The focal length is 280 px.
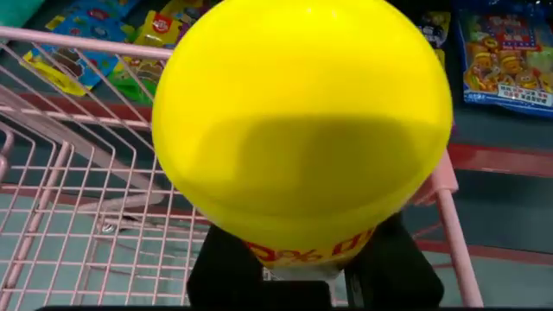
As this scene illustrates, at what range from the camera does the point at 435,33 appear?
0.474 m

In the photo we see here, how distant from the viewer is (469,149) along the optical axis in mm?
403

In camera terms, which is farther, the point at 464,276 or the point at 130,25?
the point at 130,25

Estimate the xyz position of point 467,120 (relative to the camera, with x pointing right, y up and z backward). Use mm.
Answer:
(285, 64, -415)

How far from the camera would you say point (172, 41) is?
457mm

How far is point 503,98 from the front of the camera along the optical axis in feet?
1.316

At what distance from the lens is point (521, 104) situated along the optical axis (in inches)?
15.75

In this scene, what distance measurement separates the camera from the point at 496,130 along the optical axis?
40.8 cm

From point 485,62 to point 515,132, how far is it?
0.115 m

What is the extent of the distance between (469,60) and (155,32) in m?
0.504

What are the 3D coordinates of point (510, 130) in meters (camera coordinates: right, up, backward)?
(0.343, 0.048, -0.408)

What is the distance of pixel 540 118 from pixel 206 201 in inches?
21.66

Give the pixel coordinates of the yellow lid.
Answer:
(302, 121)

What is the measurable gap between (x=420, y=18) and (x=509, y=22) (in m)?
0.139

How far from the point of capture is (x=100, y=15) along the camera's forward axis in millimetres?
477

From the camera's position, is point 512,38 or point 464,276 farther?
point 512,38

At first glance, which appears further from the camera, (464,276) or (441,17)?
(441,17)

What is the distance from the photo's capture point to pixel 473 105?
42.5 centimetres
